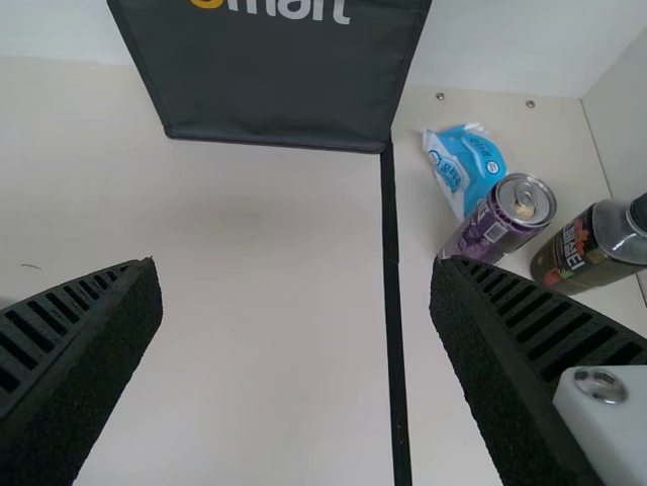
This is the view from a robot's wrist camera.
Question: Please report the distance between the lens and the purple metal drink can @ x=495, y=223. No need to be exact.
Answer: The depth is 35 centimeters.

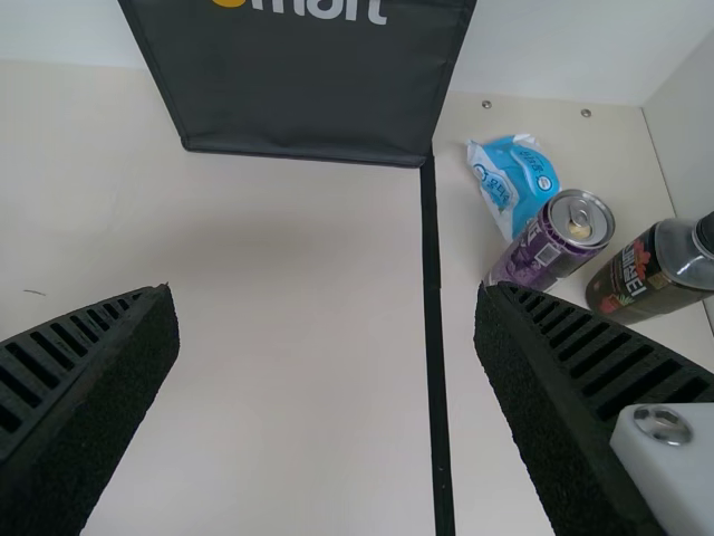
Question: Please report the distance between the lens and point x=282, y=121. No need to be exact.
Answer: The depth is 47 centimeters.

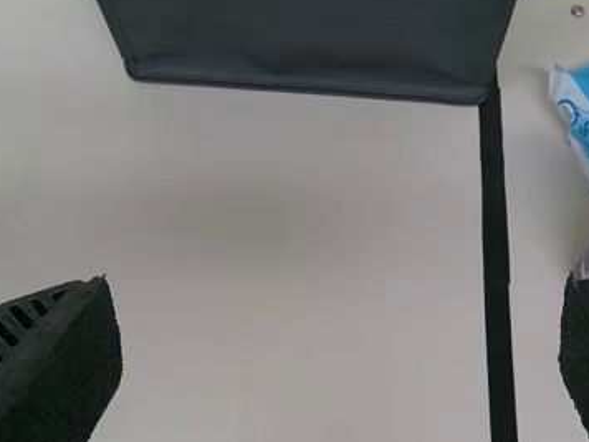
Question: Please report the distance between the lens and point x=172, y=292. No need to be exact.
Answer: The depth is 47 centimeters.

